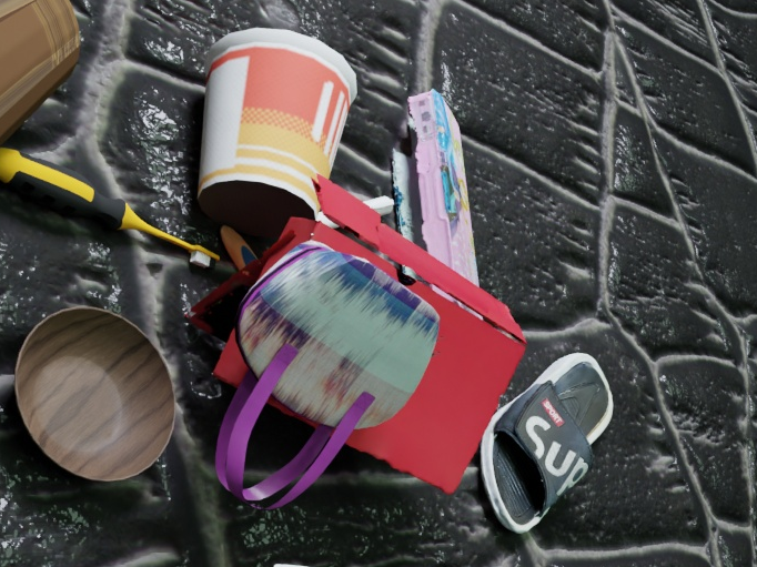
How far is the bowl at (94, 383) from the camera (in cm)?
68.2
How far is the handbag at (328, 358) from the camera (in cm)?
65.7
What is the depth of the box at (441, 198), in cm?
99.2
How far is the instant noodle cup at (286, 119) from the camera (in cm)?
81.0
